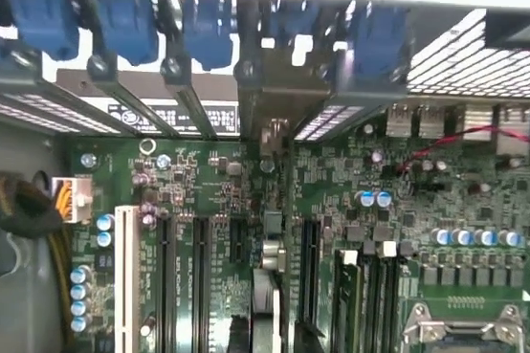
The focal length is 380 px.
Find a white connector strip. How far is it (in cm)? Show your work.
Pixel: (125, 215)
Edges: (114, 285), (138, 285)
Apparent size = 138 - 114 = 24 px
Physical size ≈ 1.3 cm
Depth = focal length × physical size / apparent size = 380 × 1.3 / 24 = 20.6 cm
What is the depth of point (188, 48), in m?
0.094
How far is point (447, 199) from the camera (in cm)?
21.8
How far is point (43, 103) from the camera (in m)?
0.128
